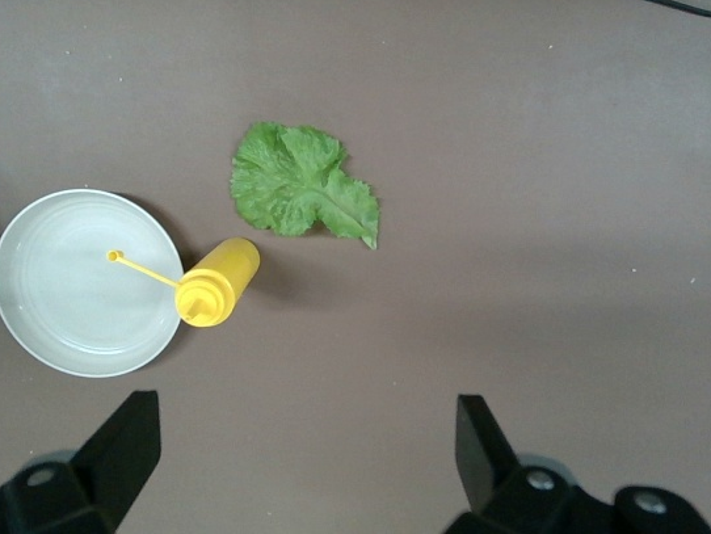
### In the image from the wrist camera, what shift lines the gripper up on the green lettuce leaf? Round it.
For a straight-on approach to the green lettuce leaf, shift the end effector 4 cm left and 5 cm up.

### Along the gripper's pointing direction, how far is the fingertip plane from the green lettuce leaf? Round it.
Depth-wise, along the approach, the green lettuce leaf lies in front of the fingers by 36 cm.

